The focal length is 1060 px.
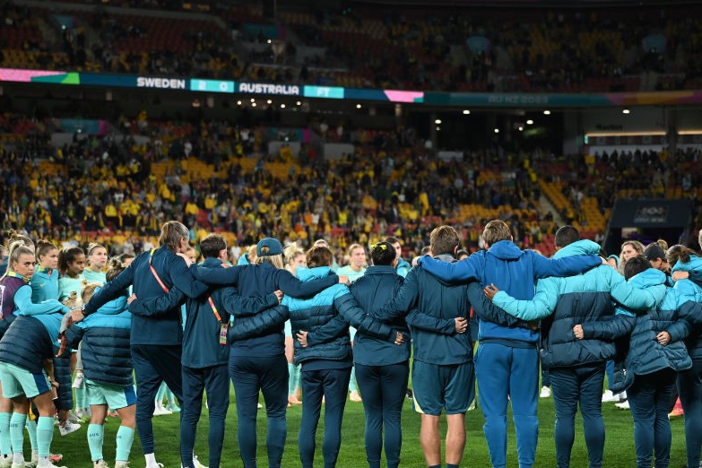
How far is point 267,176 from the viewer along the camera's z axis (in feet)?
140

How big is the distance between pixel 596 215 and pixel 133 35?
21.7 metres

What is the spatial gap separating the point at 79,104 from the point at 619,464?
126ft

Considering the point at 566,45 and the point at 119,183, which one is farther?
the point at 566,45

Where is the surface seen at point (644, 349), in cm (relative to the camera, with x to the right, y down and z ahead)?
(246, 97, 887)

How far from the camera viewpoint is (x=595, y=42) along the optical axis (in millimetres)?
53343

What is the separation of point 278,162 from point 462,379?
36.4 meters

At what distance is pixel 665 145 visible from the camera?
5151 cm

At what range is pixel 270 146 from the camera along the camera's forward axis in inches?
1808

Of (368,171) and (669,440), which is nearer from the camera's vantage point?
(669,440)

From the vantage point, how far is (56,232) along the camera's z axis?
35.4m

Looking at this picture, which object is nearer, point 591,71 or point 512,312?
point 512,312

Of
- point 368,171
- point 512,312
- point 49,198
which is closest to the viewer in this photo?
point 512,312

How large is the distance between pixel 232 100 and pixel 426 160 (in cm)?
923

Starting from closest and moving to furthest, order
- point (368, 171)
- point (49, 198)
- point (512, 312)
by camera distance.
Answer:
point (512, 312) → point (49, 198) → point (368, 171)

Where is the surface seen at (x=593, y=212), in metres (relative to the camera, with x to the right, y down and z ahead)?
(10.43, -0.94, 45.38)

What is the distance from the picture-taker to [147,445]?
31.1ft

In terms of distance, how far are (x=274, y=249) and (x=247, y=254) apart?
11.4 feet

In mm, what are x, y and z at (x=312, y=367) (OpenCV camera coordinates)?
(-330, 1141, 9085)

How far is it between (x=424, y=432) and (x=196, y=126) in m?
38.5

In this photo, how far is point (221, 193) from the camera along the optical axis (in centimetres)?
4082

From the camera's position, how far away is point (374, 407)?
29.4 feet

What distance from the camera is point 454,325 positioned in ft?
28.4
